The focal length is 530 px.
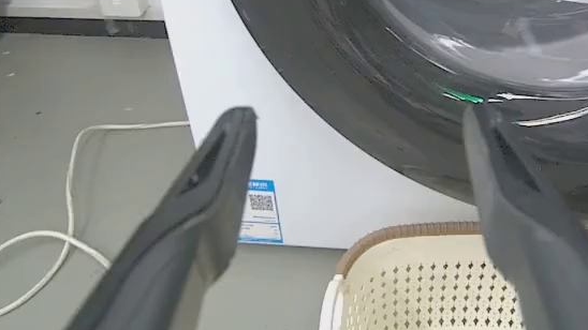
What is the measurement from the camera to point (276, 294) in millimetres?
660

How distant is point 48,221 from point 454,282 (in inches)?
22.33

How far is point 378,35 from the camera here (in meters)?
0.423

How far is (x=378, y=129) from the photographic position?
17.79 inches

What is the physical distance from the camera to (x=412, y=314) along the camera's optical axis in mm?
577

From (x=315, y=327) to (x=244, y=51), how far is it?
1.070 feet

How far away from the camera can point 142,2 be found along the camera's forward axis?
1.115 metres

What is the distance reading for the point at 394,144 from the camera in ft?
1.485

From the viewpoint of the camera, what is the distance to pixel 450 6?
43.4 cm

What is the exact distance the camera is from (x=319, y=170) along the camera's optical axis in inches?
22.45

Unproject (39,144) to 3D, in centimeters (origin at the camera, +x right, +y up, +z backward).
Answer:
(-42.1, 3.8, -93.6)

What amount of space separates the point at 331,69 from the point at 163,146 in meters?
0.513

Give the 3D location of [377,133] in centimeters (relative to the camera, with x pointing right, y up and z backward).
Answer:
(7.2, 2.7, -45.3)

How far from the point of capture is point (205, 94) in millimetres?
529

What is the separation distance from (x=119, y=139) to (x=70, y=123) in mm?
116

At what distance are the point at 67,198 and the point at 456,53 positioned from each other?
24.65 inches

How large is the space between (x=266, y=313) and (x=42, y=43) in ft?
2.920

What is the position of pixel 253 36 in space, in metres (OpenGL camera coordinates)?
(-0.034, 0.108, -0.442)
